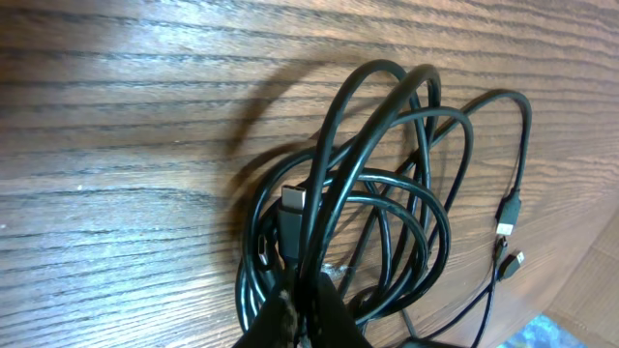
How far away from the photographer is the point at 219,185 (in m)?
0.112

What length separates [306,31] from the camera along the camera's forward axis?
0.104m

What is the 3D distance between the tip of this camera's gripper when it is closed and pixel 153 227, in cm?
5.6

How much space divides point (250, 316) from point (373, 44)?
12.1 cm

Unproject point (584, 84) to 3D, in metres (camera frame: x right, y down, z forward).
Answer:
(0.228, -0.075, 0.259)

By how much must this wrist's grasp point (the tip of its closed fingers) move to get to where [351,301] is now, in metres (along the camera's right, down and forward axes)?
(0.027, 0.046, 0.102)

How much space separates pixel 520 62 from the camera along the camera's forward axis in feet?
0.616

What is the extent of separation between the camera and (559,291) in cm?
76.7

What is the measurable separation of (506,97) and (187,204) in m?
0.196

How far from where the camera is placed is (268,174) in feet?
0.387

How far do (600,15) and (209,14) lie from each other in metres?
0.272

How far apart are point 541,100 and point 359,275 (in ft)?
0.601

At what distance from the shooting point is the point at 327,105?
4.84 inches

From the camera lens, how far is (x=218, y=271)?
131 mm

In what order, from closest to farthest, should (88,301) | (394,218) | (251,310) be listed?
(88,301) < (251,310) < (394,218)

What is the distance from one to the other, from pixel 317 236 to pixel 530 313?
810 mm

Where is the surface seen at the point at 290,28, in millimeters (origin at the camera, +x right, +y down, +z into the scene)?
(-6, -47, 101)

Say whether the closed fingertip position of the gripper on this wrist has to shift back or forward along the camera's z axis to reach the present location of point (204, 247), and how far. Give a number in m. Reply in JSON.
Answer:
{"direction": "forward", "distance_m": 0.026}

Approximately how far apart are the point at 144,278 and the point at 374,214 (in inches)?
4.35

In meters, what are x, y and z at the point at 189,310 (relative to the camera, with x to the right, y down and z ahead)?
(-0.051, 0.057, 0.132)

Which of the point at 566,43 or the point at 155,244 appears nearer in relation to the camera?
the point at 155,244

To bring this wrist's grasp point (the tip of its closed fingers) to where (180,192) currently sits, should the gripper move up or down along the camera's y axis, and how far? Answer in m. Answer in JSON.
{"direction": "up", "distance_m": 0.028}

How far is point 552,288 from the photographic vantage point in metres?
0.684

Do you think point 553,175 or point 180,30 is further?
point 553,175

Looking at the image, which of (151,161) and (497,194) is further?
(497,194)

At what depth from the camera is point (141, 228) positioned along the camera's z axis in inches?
4.08

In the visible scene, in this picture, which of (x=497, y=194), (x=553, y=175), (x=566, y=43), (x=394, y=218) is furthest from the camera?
(x=553, y=175)
